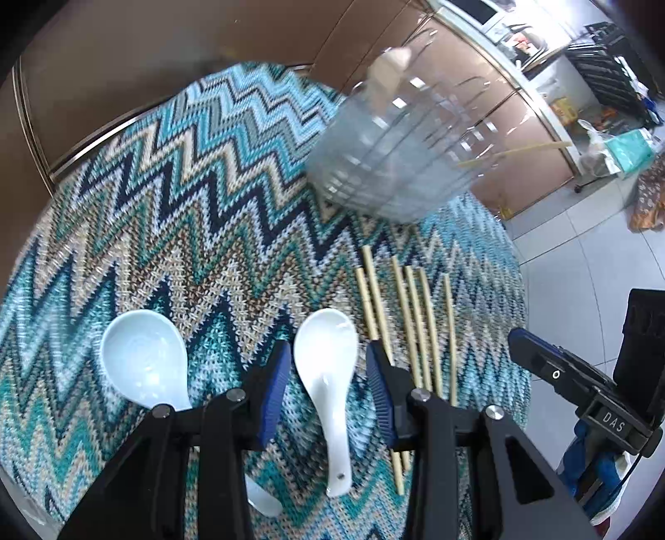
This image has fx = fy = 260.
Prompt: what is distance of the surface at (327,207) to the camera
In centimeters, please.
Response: 22.0 centimeters

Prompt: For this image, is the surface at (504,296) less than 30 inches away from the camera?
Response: yes

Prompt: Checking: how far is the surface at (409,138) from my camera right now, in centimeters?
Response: 14.8 centimeters

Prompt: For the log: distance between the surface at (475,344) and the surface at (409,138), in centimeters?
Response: 22.6 centimeters

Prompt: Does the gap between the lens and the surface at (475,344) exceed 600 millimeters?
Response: no

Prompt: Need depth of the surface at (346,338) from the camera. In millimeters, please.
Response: 169 millimeters

